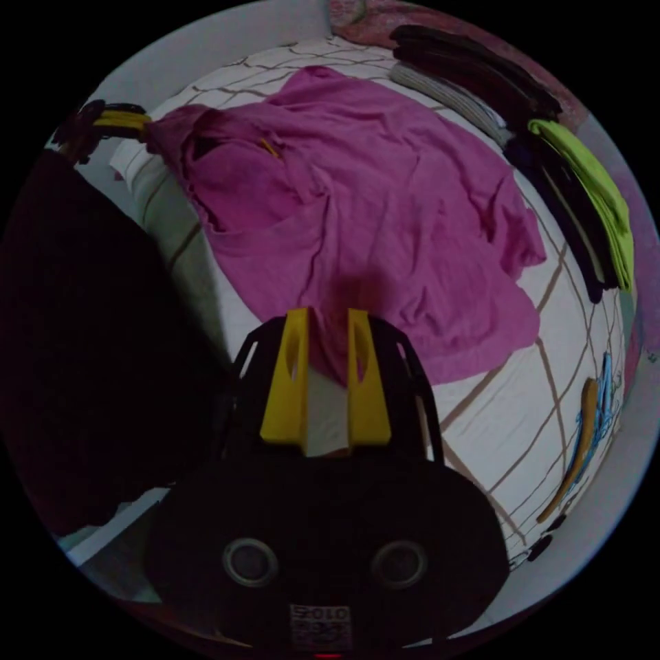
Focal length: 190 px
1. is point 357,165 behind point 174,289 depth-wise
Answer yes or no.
No.
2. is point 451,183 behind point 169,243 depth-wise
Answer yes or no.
No.
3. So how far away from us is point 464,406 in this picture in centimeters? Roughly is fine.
19
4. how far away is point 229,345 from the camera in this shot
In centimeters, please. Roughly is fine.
21
